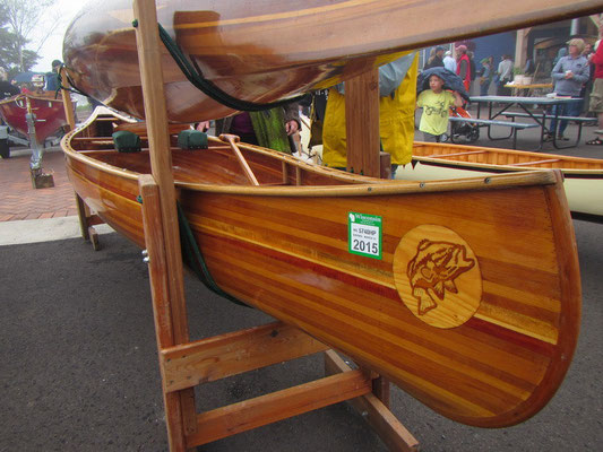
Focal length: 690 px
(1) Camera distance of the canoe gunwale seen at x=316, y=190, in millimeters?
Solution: It's about 2794 millimeters away.
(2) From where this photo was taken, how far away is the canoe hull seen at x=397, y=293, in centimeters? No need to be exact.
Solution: Somewhere near 262 centimeters.
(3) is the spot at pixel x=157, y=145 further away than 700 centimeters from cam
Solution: Nope
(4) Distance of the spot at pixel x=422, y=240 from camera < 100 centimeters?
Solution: Nope
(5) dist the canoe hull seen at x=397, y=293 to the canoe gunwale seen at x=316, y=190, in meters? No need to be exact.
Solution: 0.53 meters
